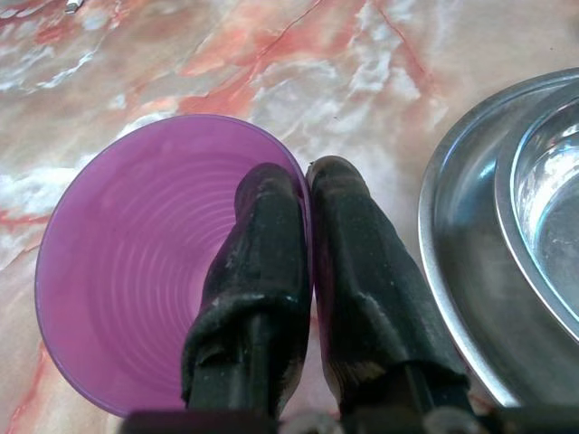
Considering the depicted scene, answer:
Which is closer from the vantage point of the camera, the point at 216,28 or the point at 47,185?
the point at 47,185

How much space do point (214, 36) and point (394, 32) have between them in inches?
6.43

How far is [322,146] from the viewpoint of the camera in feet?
0.73

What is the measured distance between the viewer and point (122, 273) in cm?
12.1

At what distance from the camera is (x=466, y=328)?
12.4 cm

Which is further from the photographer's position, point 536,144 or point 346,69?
point 346,69

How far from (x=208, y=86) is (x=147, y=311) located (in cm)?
21.5

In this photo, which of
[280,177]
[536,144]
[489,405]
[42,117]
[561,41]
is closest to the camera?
[280,177]

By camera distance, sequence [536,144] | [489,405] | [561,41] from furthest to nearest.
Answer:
[561,41]
[536,144]
[489,405]

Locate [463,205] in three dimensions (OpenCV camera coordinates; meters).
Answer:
(0.072, -0.003, 0.148)

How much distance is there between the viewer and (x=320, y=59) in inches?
11.18

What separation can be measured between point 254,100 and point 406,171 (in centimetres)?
12.6

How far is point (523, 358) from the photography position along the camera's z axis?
117 mm

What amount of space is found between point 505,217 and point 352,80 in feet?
0.57

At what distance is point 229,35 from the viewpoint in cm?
33.7

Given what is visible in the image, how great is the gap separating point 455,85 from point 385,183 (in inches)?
3.85

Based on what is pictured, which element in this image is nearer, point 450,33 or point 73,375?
point 73,375

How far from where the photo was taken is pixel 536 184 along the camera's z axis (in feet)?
0.48

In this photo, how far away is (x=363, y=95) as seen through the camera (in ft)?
0.81

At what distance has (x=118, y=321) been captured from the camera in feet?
0.37

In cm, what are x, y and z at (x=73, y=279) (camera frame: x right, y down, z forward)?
(-6.4, 2.0, 11.0)

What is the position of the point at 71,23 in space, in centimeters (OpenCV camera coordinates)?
(-24.9, -21.9, 42.3)

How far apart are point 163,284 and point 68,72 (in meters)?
0.31
